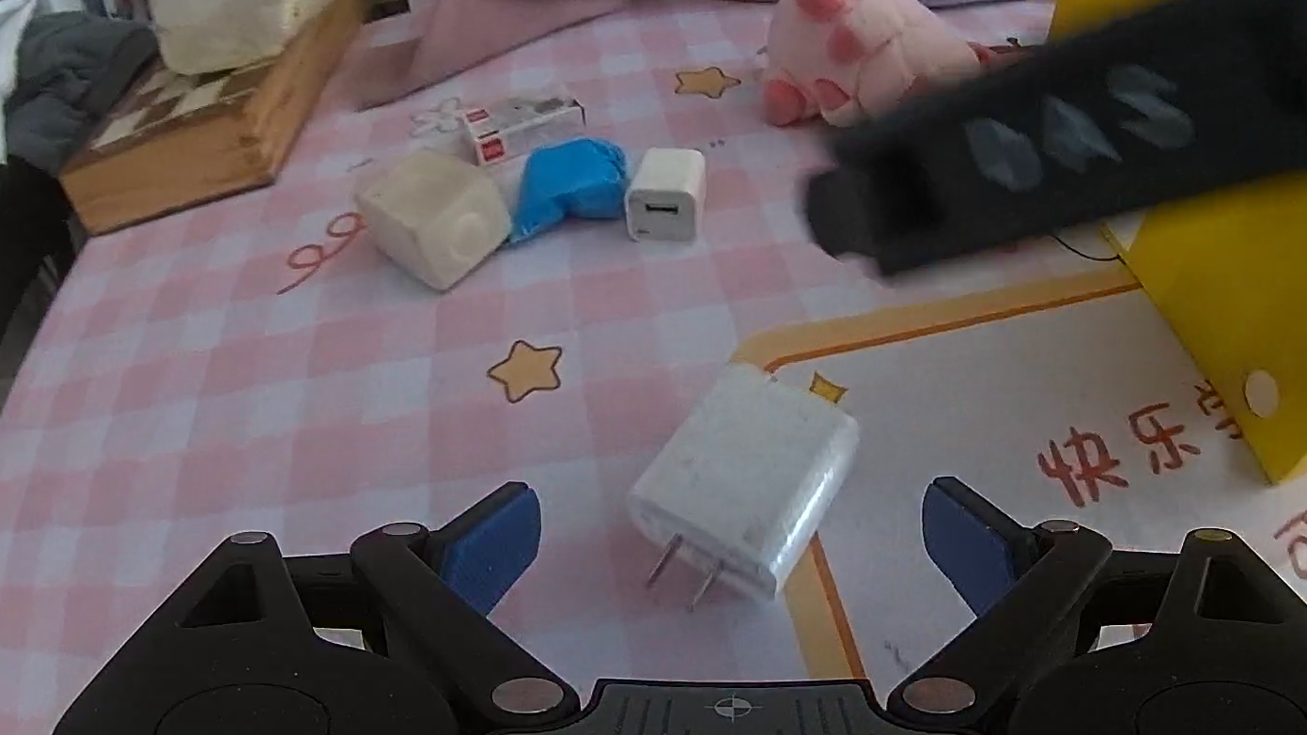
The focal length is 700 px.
the white plug width estimate (millimetres)	44
the table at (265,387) to the white plug at (749,491) dist (millimetres)	185
the yellow box at (1270,312) → the black sleeve at (1158,143) length (millimetres)	202
larger camera distance the small red-and-white box at (521,129) or the black sleeve	small red-and-white box
depth at the yellow box at (1270,312) (millimetres)	189
